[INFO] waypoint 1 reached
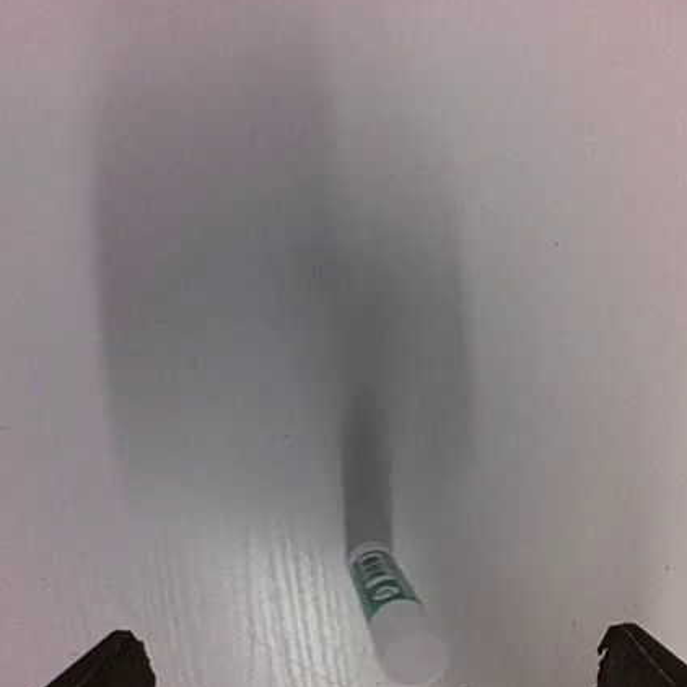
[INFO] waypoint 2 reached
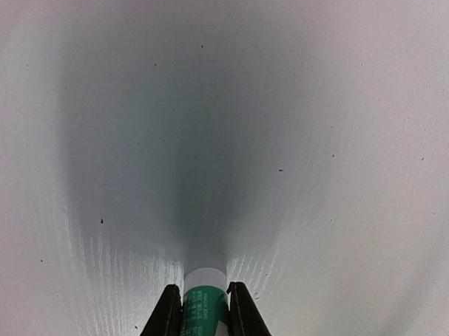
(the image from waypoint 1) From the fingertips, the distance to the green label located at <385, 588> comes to 8 cm.
